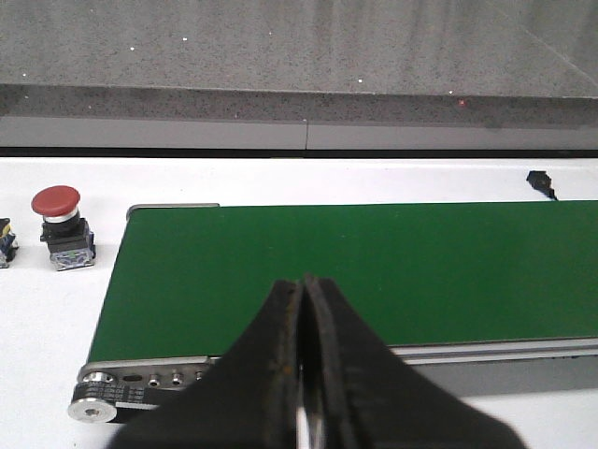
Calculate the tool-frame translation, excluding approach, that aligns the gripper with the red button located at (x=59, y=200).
Move the gripper 20.4 cm to the left and 6.5 cm down.

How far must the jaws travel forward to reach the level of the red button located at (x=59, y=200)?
28.4 cm.

